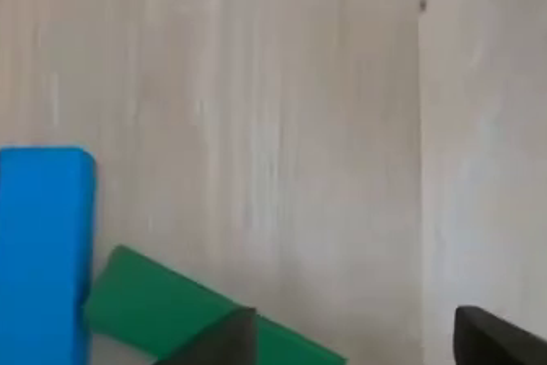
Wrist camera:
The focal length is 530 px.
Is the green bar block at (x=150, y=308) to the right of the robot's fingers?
nope
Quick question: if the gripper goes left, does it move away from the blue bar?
nope
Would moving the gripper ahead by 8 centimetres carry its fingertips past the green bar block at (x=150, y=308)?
yep
